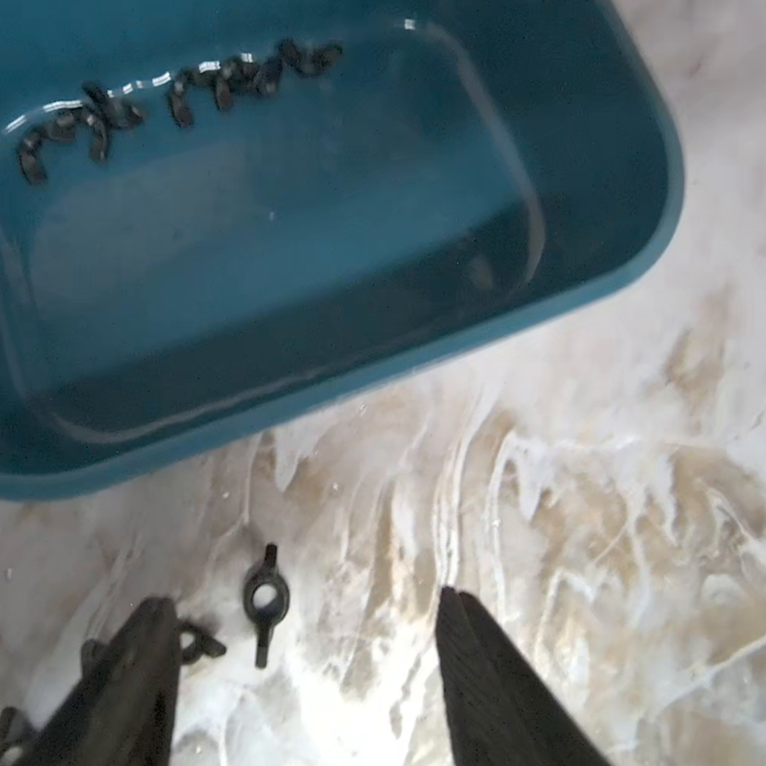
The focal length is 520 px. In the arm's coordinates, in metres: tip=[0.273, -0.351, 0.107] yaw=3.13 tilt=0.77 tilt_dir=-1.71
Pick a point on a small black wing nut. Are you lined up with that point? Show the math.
Small black wing nut: pixel (258, 602)
Spot straight below the gripper: (280, 563)
Gap right in the picture ~ -0.008 m
Gap up in the picture ~ -0.011 m
Picture right, in the arm's axes = (cos(yaw), sin(yaw)) = (cos(3.13), sin(3.13)) = (-1.000, 0.012)
Picture up, in the arm's axes = (-sin(yaw), cos(yaw)) = (-0.012, -1.000)
Move = gap right * picture right + gap up * picture up = -0.008 * (-1.000, 0.012) + (-0.011) * (-0.012, -1.000) = (0.008, 0.011) m
New position = tip + move = (0.273, -0.351) + (0.008, 0.011) = (0.281, -0.340) m
Length of the move = sqrt(0.008**2 + 0.011**2) = 0.014 m
Lined up (within 0.02 m)? 0.014 < 0.02, so yes
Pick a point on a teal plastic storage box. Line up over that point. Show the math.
Teal plastic storage box: pixel (578, 86)
Spot straight below the gripper: (280, 563)
Gap right in the picture ~ 0.100 m
Gap up in the picture ~ 0.149 m
Picture right, in the arm's axes = (cos(yaw), sin(yaw)) = (cos(3.13), sin(3.13)) = (-1.000, 0.012)
Picture up, in the arm's axes = (-sin(yaw), cos(yaw)) = (-0.012, -1.000)
Move = gap right * picture right + gap up * picture up = 0.100 * (-1.000, 0.012) + 0.149 * (-0.012, -1.000) = (-0.102, -0.148) m
New position = tip + move = (0.273, -0.351) + (-0.102, -0.148) = (0.171, -0.499) m
Length of the move = sqrt((-0.102)**2 + (-0.148)**2) = 0.180 m
Lined up before moving (within 0.02 m)? 0.180 >= 0.02, so no
